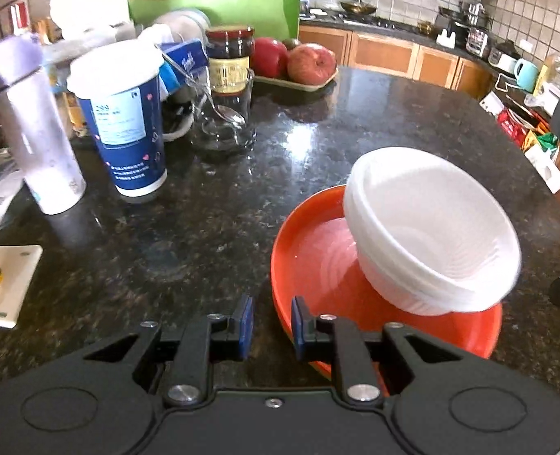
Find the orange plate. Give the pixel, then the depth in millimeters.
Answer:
[313, 260], 236 millimeters

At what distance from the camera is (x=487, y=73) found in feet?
6.666

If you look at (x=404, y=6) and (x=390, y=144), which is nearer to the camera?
(x=390, y=144)

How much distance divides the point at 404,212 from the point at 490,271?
0.082 m

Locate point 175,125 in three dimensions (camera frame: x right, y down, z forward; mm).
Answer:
(-134, -132, 360)

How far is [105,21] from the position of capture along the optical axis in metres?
0.337

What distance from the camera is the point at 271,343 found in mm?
203

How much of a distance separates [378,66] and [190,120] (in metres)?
2.552

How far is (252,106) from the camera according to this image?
455mm

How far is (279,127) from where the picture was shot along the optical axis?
41.2cm

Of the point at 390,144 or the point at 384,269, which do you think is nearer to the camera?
the point at 384,269

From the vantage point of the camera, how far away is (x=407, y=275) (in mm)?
142

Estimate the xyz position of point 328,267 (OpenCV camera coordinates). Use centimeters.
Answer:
(3.8, 3.1, 23.3)

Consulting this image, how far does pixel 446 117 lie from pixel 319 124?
28.6 centimetres

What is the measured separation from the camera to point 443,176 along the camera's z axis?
8.30 inches

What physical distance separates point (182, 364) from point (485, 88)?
3235 millimetres

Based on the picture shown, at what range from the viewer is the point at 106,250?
0.251 metres
